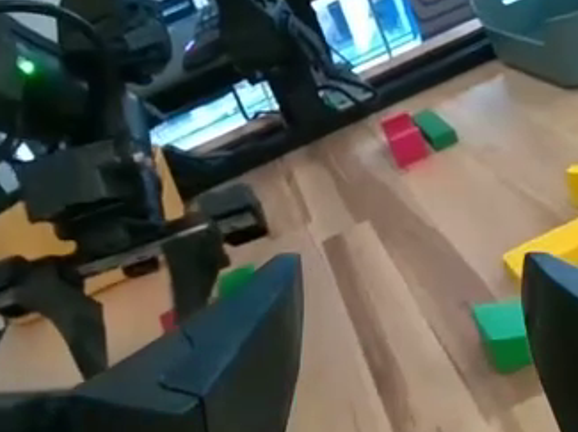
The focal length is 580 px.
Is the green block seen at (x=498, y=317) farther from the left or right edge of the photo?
left
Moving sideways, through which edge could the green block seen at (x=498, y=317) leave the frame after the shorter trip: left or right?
right
